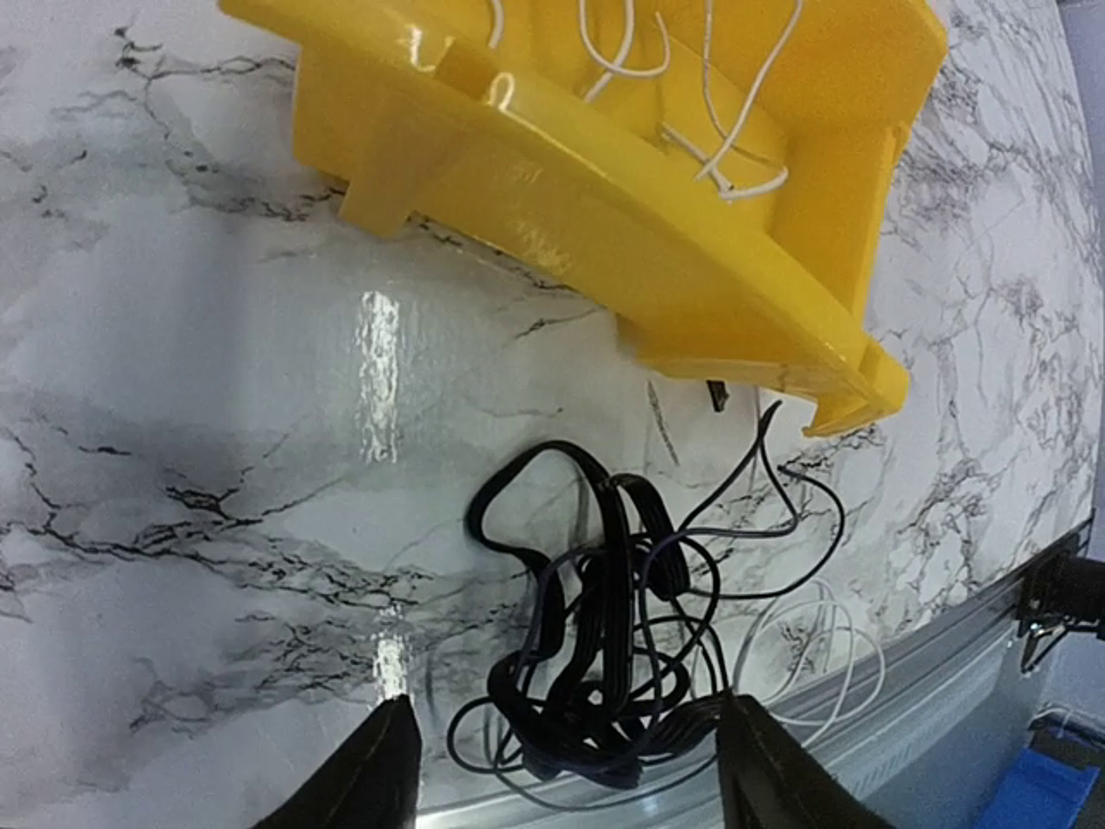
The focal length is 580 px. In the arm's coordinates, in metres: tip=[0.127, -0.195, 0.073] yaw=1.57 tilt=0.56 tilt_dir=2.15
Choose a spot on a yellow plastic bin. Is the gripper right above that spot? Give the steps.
Yellow plastic bin: at (473, 137)
Spot straight below the gripper: (452, 593)
Offset right in the image: about -0.013 m, after correcting for the viewing angle (in raw pixels, the point is right of the landing spot)
Offset up in the image: about 0.095 m
Image right, in the arm's axes = (cos(yaw), sin(yaw)) = (cos(1.57), sin(1.57)) = (0.001, 1.000)
Image up, in the arm's axes = (-sin(yaw), cos(yaw)) = (-1.000, 0.001)
Move = offset right * image right + offset up * image up = -0.013 * (0.001, 1.000) + 0.095 * (-1.000, 0.001) = (-0.095, -0.013) m
New position = tip + move = (0.127, -0.195) + (-0.095, -0.013) = (0.032, -0.208) m
Distance to move = sqrt((-0.095)^2 + (-0.013)^2) = 0.096 m
Lined up (within 0.02 m)? 0.096 >= 0.02, so no
